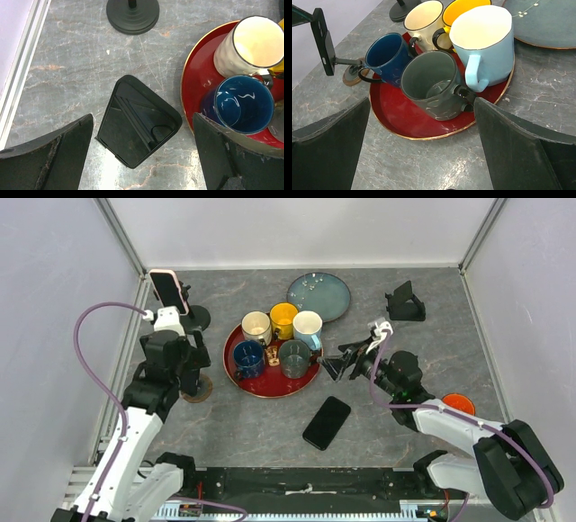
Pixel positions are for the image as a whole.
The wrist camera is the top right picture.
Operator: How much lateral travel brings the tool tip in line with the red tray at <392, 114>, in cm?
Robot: left by 6.2cm
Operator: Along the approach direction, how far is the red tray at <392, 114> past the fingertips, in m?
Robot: ~0.103m
